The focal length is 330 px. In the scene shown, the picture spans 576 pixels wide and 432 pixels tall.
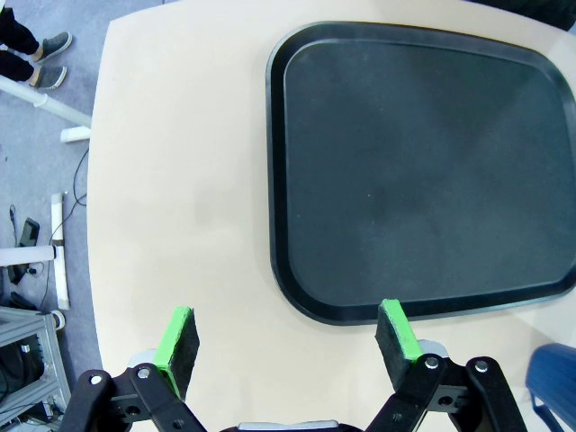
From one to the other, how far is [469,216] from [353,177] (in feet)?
0.369

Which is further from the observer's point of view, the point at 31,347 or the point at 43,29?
the point at 43,29

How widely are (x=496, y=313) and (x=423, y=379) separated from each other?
9.57 inches

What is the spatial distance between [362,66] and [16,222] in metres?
1.633

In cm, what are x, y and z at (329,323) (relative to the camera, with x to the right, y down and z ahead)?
(3.5, 8.3, 25.4)

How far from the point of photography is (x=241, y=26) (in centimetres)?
27.7

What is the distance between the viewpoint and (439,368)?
86mm

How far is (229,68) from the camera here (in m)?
0.276

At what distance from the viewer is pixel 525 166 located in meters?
0.258

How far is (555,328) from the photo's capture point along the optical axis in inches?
10.04

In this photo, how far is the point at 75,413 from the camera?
0.067 meters

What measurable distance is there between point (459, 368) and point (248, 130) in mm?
241

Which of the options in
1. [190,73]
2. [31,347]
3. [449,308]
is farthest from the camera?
[31,347]

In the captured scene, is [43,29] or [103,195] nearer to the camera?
[103,195]

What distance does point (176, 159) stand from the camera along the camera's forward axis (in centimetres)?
27.7

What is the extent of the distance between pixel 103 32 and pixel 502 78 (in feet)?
5.266

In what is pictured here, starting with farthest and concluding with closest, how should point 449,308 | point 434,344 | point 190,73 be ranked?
1. point 190,73
2. point 449,308
3. point 434,344

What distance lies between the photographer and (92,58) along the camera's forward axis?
1.174 metres

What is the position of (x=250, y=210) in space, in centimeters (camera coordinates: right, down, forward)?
(-3.1, -1.0, 27.3)

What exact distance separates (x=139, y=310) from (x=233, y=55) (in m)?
0.254

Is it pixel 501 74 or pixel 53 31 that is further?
pixel 53 31

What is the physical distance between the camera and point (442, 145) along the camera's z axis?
262mm

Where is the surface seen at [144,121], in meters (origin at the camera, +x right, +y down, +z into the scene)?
(-0.135, -0.094, 0.279)
